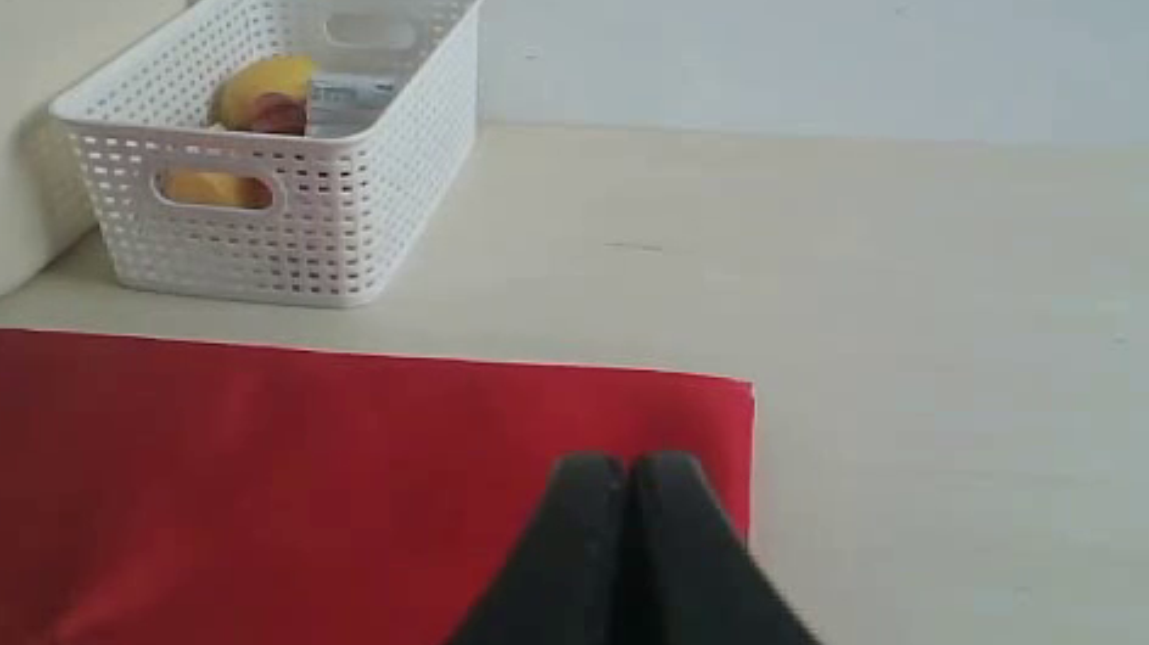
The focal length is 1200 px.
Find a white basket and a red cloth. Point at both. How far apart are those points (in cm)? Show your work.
White basket: at (356, 195), depth: about 51.7 cm
Red cloth: at (144, 565), depth: about 39.9 cm
Gap across the image: about 13.1 cm
Depth gap = 51.7 - 39.9 = 11.8 cm
Straight-line distance = sqrt(gap across the image^2 + depth gap^2) = sqrt(13.1^2 + 11.8^2) = 17.6 cm
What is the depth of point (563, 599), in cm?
8.7
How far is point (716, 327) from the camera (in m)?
0.54
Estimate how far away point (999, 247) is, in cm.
60.0
